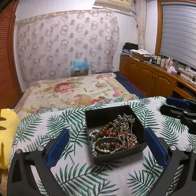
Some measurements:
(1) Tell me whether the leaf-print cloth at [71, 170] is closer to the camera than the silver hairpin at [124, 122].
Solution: Yes
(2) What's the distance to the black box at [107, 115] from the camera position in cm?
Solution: 25.6
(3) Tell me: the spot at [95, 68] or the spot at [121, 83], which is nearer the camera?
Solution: spot at [121, 83]
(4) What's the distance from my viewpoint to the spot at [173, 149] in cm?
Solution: 5.0
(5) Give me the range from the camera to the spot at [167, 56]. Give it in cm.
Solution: 130.4
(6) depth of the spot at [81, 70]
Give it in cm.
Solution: 184.4
